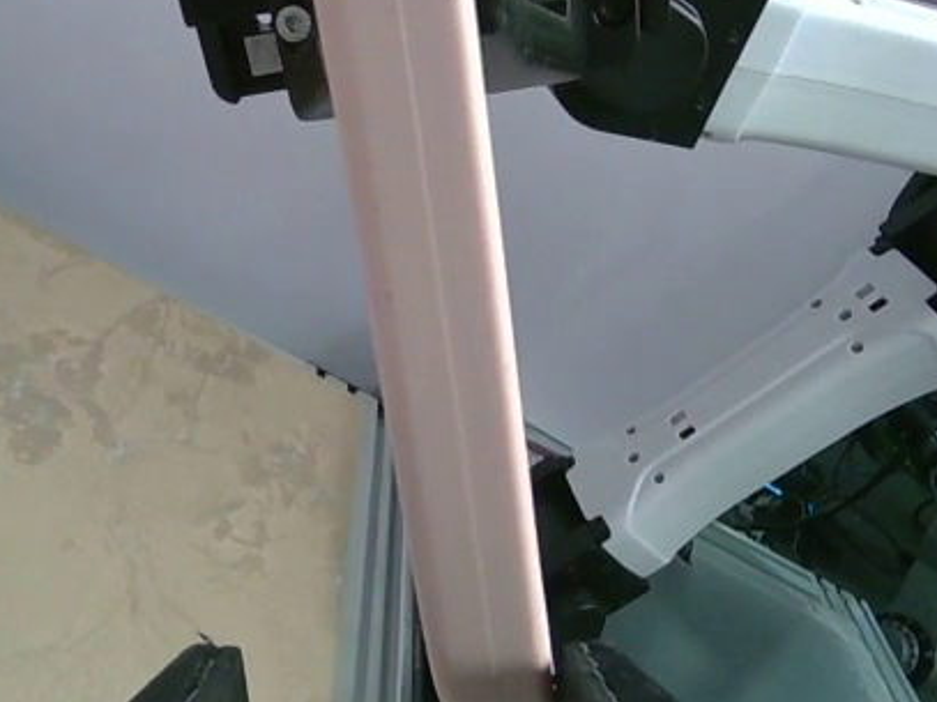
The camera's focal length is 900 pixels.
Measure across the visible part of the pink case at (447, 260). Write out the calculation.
Physical size ≈ 1.1 cm
Edge pixels: (367, 273), (501, 253)
Size in pixels = sqrt((501 - 367)^2 + (273 - 253)^2) = 135 px
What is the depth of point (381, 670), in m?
0.522
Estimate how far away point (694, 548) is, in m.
0.861
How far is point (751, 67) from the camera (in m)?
0.291
